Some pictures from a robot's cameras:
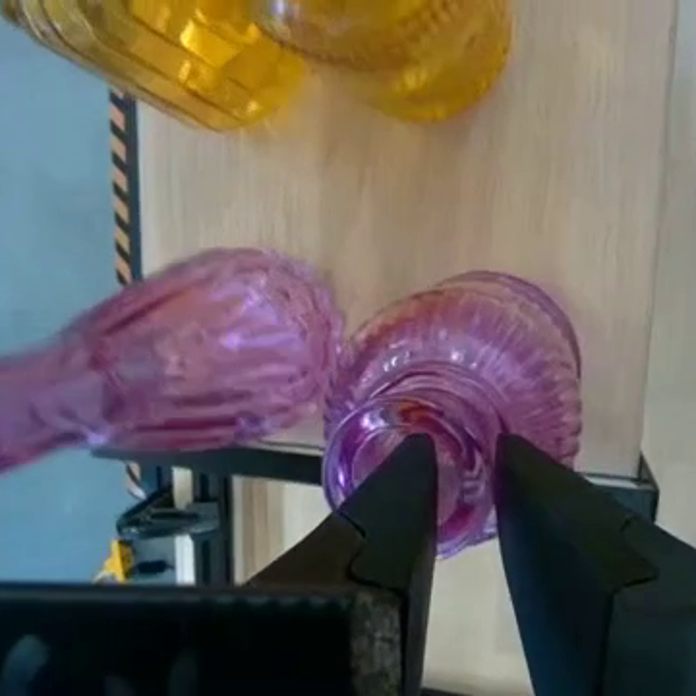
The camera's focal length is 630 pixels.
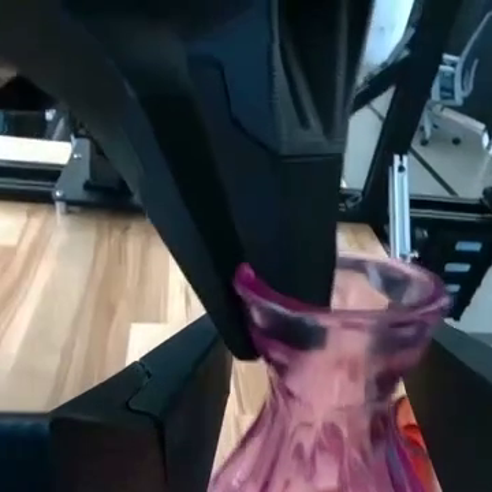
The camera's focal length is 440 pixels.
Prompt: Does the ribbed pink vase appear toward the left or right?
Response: right

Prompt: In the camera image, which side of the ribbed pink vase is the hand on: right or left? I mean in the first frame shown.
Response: right

